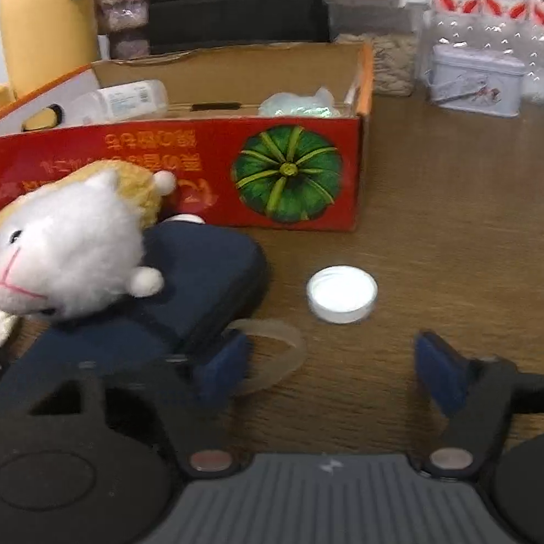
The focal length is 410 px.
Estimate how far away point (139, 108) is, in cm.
33.1
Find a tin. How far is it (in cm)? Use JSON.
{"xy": [477, 87], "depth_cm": 41.1}
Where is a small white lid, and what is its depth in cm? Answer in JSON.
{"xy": [343, 292], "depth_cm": 18.5}
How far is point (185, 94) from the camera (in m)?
0.42
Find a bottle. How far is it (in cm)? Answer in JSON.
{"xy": [125, 101], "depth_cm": 31.6}
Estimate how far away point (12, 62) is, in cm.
37.1
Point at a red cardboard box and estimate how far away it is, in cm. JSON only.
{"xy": [208, 157], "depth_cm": 21.2}
